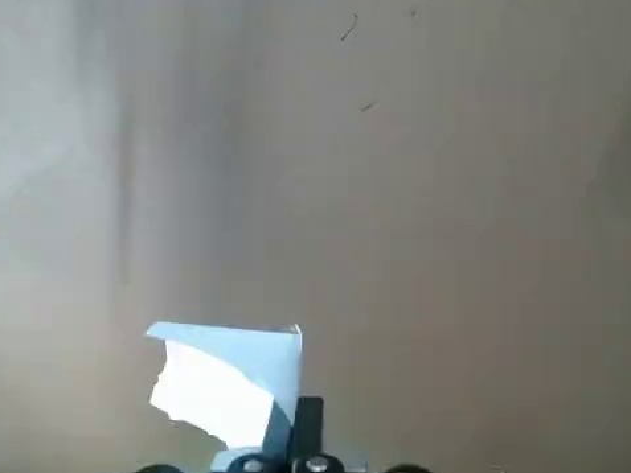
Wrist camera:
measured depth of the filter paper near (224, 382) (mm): 160
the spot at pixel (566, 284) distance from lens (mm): 441
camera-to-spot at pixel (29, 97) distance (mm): 430
